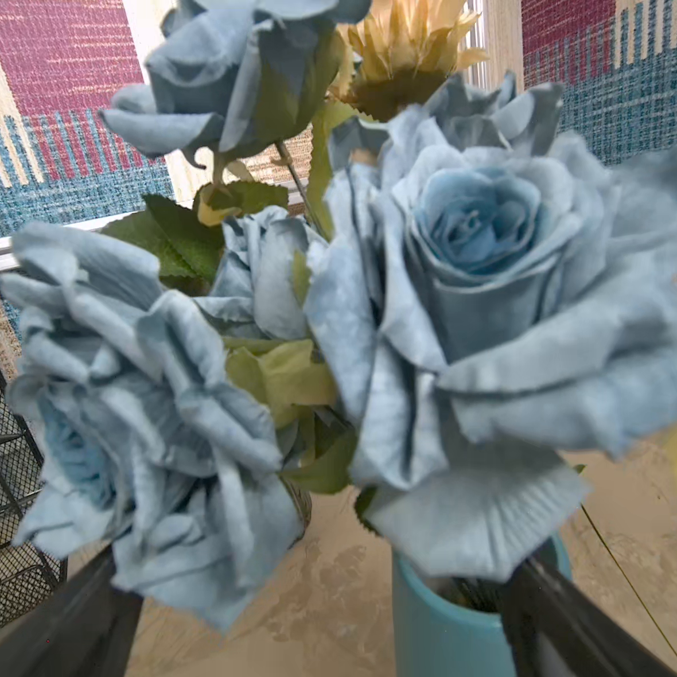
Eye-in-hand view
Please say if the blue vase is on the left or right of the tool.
right
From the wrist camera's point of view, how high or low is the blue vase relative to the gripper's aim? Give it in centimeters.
down: 7.3
